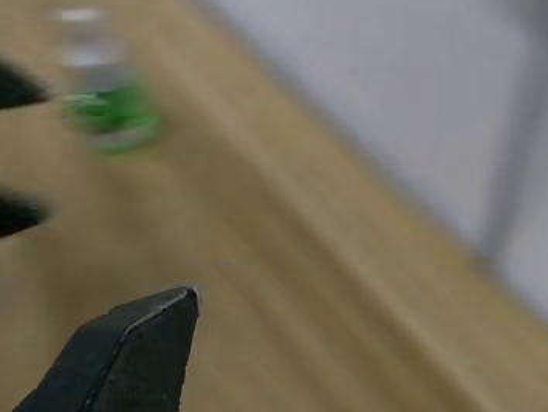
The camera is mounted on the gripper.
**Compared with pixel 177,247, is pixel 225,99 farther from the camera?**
Yes.

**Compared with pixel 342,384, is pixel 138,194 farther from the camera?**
Yes.

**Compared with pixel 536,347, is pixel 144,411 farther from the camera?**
No.

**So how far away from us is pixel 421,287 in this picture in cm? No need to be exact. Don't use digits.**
Twenty-nine centimetres.

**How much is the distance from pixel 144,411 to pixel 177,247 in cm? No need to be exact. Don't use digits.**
Twenty-four centimetres.

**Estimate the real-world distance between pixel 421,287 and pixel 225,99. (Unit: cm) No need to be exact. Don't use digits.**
Nineteen centimetres.

